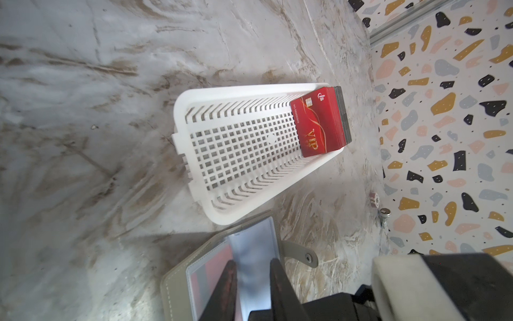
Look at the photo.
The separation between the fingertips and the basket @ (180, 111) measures 10.9 centimeters.
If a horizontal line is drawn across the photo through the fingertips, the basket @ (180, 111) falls above it.
